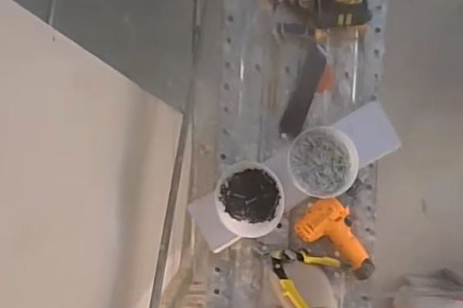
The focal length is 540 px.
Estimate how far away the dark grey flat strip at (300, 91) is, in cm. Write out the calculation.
Edge pixels: (320, 46), (286, 137)
Physical size ≈ 21.8 cm
Size in pixels = √((320 - 286)² + (137 - 46)²) = 97 px
Depth = focal length · physical size / size in pixels = 540 · 21.8 / 97 = 121.4 cm
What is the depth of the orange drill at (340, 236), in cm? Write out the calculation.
Edge pixels: (297, 218), (374, 269)
Physical size ≈ 20.7 cm
Size in pixels = √((374 - 297)² + (269 - 218)²) = 92 px
Depth = focal length · physical size / size in pixels = 540 · 20.7 / 92 = 121.5 cm
